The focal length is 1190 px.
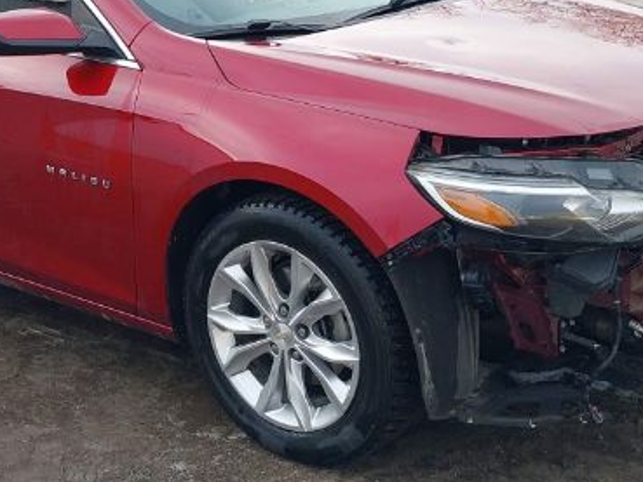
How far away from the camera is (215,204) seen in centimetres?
334

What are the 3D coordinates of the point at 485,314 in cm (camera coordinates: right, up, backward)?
(42, -18, -312)

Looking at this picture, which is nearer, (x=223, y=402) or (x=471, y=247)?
(x=471, y=247)

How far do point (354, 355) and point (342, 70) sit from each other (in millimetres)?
748

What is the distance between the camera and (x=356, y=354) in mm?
3123

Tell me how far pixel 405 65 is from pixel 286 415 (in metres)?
1.03

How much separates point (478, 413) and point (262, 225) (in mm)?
727

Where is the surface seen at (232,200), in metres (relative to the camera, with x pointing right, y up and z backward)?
(-0.25, 0.11, -3.30)

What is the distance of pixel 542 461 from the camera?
11.1 ft

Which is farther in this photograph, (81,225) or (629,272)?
(81,225)

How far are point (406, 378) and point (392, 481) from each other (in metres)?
0.36

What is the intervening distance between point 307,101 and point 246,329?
68 cm

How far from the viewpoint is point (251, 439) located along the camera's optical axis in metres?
3.51

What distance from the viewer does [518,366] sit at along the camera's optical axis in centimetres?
314

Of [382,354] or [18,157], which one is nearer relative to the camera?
[382,354]

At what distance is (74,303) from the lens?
12.5 feet

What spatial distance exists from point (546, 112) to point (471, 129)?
196 millimetres

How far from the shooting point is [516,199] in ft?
9.37

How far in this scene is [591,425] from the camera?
3.57 m

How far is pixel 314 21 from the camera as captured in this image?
365cm

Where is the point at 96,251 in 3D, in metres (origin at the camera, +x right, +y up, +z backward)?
(-0.68, -0.03, -3.61)
